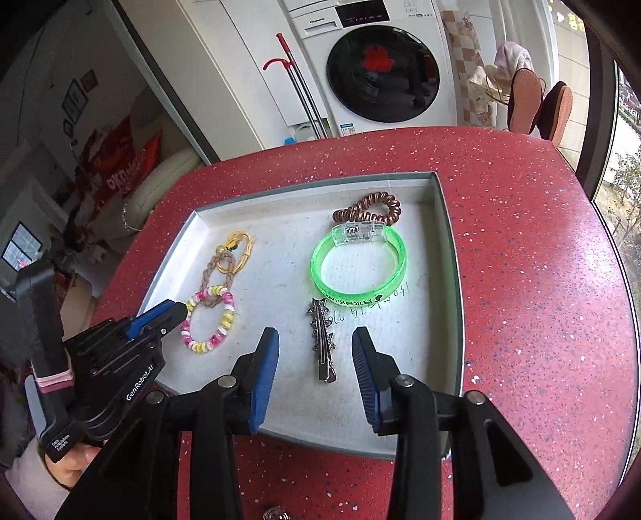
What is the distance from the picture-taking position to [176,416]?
0.202 ft

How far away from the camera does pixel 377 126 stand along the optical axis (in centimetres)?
100.4

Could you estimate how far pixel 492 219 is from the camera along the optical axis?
175mm

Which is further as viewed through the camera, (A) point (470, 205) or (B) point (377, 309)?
(A) point (470, 205)

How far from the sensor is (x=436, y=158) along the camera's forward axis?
9.53 inches

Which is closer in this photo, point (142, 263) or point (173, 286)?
point (173, 286)

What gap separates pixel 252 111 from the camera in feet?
2.882

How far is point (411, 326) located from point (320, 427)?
8.9cm

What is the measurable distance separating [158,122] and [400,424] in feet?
5.878

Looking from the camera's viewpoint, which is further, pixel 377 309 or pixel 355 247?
pixel 355 247

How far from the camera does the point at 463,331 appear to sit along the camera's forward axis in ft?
0.358

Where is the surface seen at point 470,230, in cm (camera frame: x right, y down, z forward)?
(13.4, -3.7, 17.9)

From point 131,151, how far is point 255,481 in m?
2.300

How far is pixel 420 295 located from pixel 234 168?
395 mm

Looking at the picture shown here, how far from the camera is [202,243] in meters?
0.298

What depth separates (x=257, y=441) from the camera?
14.5cm

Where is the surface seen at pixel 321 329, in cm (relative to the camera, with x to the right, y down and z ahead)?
(0.5, 3.9, 16.9)

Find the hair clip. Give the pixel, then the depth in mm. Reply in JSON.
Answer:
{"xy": [323, 343], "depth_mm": 163}
